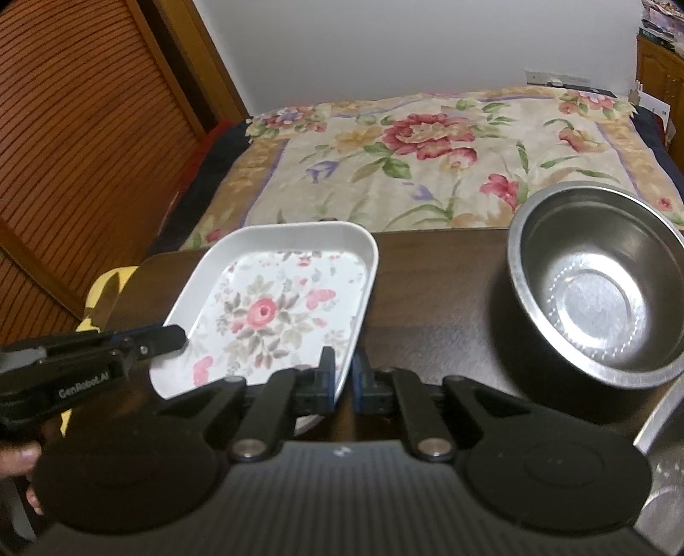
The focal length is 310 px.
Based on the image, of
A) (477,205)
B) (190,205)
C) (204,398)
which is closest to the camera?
(204,398)

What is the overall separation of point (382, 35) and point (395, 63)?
0.19 meters

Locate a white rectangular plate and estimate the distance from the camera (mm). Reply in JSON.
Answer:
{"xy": [265, 312], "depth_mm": 192}

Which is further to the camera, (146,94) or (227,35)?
(227,35)

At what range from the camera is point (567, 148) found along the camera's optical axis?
0.61 meters

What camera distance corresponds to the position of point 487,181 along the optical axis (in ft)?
2.02

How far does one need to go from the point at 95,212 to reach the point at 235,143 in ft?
1.74

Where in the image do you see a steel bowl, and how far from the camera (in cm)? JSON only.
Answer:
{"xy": [599, 282], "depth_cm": 15.3}

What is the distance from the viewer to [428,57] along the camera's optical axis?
137.2 cm

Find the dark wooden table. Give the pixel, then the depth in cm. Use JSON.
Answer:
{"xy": [436, 308], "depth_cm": 18.4}

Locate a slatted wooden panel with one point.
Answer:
(86, 128)

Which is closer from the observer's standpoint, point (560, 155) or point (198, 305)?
point (198, 305)

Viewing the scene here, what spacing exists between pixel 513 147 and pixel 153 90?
3.405ft

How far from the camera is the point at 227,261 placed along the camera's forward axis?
22.6cm

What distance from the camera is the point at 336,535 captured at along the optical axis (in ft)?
0.12

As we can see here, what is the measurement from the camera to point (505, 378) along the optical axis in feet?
0.48

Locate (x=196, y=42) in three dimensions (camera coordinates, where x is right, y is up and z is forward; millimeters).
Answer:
(-870, 1403, 1316)

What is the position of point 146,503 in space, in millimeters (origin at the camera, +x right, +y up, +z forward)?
(-33, -38, 35)

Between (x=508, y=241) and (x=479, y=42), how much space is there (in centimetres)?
176.1

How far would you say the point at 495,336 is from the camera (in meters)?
0.16

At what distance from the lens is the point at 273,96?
1769 mm
